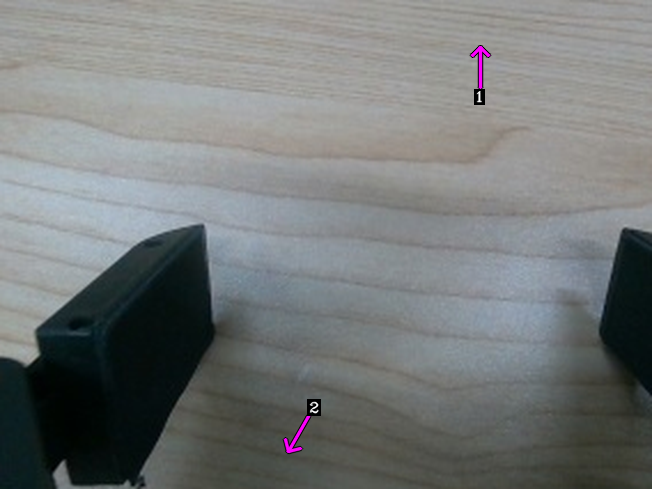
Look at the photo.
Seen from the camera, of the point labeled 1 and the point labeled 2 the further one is the point labeled 1.
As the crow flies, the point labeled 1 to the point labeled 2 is 115mm.
